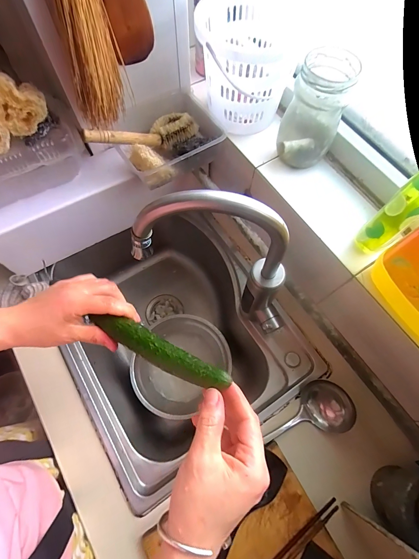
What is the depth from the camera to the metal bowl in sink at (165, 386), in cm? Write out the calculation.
Edges: (212, 324), (142, 404)
Physical size across the line of sight ~ 28.6 cm
Size in the image = sqrt((212 - 142)**2 + (404 - 324)**2) = 106 px
Focal length ~ 280 px
Distance = focal length * physical size / size in the image = 280 * 28.6 / 106 = 75.5 cm
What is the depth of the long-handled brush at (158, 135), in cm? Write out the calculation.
Edges: (85, 143), (196, 122)
Physical size across the line of sight ~ 20.7 cm
Size in the image = sqrt((196 - 85)**2 + (143 - 122)**2) = 113 px
Distance = focal length * physical size / size in the image = 280 * 20.7 / 113 = 51.3 cm
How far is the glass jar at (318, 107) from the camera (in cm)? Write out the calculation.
Edges: (340, 47), (290, 167)
Physical size across the line of sight ~ 20.9 cm
Size in the image = sqrt((340 - 290)**2 + (167 - 47)**2) = 130 px
Distance = focal length * physical size / size in the image = 280 * 20.9 / 130 = 45.0 cm
